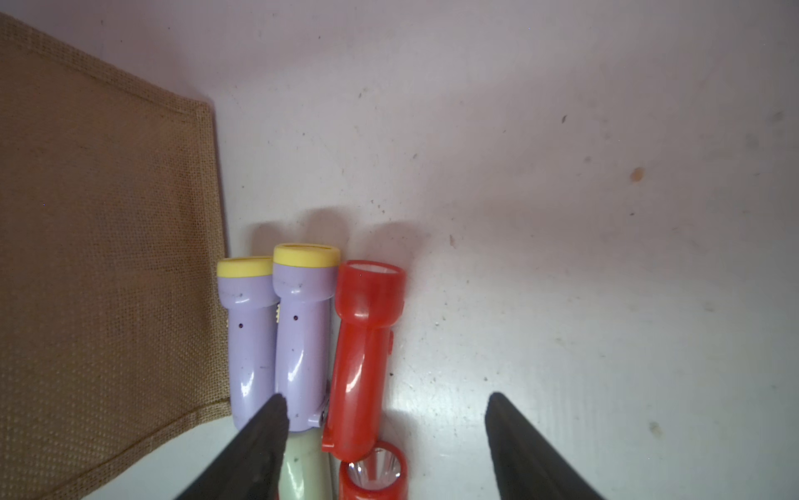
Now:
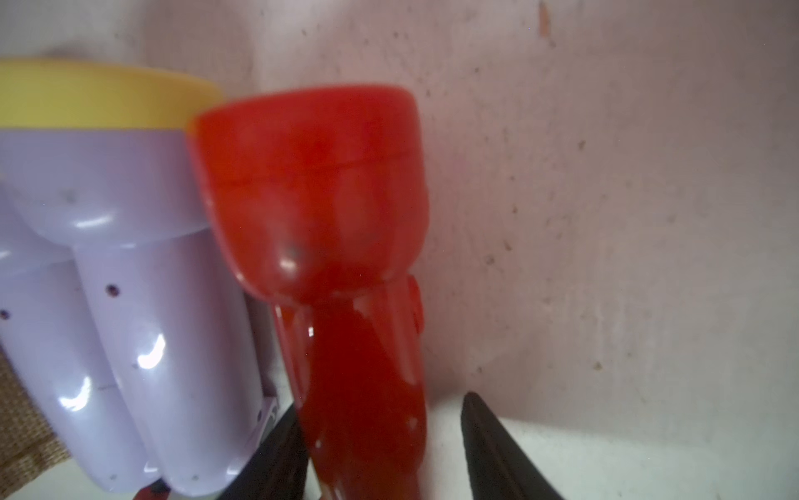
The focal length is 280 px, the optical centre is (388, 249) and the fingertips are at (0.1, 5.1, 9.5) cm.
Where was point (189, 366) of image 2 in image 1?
[310, 355]
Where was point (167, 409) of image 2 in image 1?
[297, 372]
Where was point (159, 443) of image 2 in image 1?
[289, 388]
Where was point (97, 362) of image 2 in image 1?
[263, 353]
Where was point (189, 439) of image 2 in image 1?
[300, 392]
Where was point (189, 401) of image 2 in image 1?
[306, 371]
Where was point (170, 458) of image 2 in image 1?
[291, 399]
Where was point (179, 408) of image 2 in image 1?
[302, 373]
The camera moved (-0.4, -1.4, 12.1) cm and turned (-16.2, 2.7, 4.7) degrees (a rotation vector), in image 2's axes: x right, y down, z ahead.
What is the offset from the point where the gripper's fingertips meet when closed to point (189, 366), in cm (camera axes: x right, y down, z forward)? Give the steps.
Same point in image 1: (310, 355)
Lens distortion: small
Corrected for the turn = (310, 355) rotated by (16.2, -2.7, -4.7) degrees = (307, 278)
Shift in x = 307 − 189 = 118 px
Pixels from centre = 307 − 388 = -81 px
Depth = (focal length × move right − pixels from centre × move ahead) ÷ shift = (280 × (-0.4) − (-81) × 12.1) ÷ 118 = (-112 − (-980.1)) ÷ 118 = 868.1 ÷ 118 = 7.4 cm
Right of the camera ≈ -5.2 cm
Down from the camera ≈ 2.9 cm
From the fingertips = (right, down, depth) − fingertips = (-5.2, 2.9, 7.4) − (0.1, 5.1, 9.5) = (-5.3, -2.2, -2.1) cm
Between the fingers? no
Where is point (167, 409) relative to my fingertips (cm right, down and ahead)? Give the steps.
Same point in image 1: (297, 372)
Lens distortion: small
Corrected for the turn = (297, 372) rotated by (16.2, -2.7, -4.7) degrees = (297, 294)
Shift in x = 297 − 167 = 130 px
Pixels from centre = 297 − 388 = -91 px
Depth = (focal length × move right − pixels from centre × move ahead) ÷ shift = (280 × (-0.4) − (-91) × 12.1) ÷ 130 = (-112 − (-1101.1)) ÷ 130 = 989.1 ÷ 130 = 7.6 cm
Right of the camera ≈ -6.0 cm
Down from the camera ≈ 4.1 cm
From the fingertips = (right, down, depth) − fingertips = (-6.0, 4.1, 7.6) − (0.1, 5.1, 9.5) = (-6.1, -1.0, -1.9) cm
Between the fingers? no
